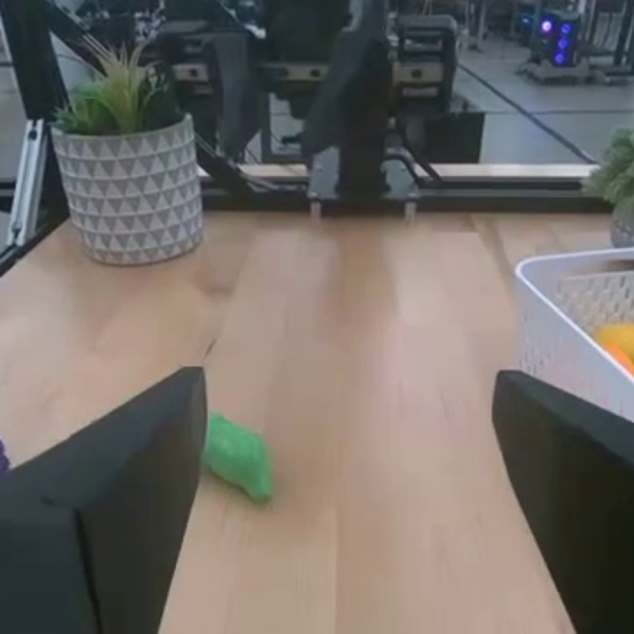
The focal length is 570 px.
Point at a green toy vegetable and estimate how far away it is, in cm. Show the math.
Position in the image: (236, 458)
Opposite edges: (223, 479), (256, 433)
Size in the image = √((256 - 223)² + (479 - 433)²) = 57 px
Physical size ≈ 3.0 cm
Distance from the camera = focal length × physical size / size in the image = 570 × 3.0 / 57 = 30.0 cm
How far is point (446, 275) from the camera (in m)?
0.523
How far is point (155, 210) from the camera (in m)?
0.534
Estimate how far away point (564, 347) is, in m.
0.296
